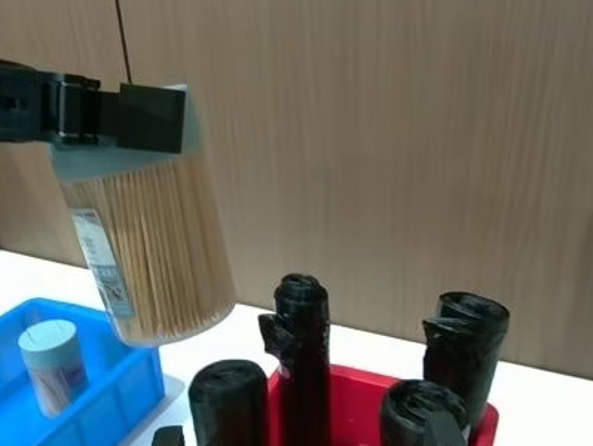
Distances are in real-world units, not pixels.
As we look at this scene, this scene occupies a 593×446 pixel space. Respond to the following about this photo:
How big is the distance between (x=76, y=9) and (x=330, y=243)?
39.1cm

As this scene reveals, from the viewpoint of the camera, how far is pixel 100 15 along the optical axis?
66.0cm

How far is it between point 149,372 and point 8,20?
480 mm

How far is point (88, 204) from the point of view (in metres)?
0.184

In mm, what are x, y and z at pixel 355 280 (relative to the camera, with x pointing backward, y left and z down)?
(-645, -65, 63)

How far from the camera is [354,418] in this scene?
1.591ft

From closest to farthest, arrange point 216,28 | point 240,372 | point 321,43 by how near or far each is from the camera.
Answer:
point 240,372, point 321,43, point 216,28

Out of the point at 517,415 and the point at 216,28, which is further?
the point at 216,28

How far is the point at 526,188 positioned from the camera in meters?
0.528

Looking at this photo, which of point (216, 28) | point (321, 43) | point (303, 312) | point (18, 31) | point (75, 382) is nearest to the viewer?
point (303, 312)

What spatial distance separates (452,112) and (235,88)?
0.746ft

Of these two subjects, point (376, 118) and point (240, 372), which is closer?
point (240, 372)

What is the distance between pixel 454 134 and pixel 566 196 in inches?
4.44

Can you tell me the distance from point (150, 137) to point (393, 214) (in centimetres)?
45.0

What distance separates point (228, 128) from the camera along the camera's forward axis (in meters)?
0.645

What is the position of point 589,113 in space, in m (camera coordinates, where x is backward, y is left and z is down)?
(-0.485, -0.240, -0.089)

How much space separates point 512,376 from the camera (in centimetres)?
58.0

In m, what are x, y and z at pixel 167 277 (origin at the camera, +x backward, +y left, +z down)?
(-0.193, 0.043, 0.018)

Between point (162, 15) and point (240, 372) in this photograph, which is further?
point (162, 15)

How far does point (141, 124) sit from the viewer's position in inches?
6.64

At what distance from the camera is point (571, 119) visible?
492mm

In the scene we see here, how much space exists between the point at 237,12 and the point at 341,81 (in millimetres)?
127

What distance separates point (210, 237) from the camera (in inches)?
7.88
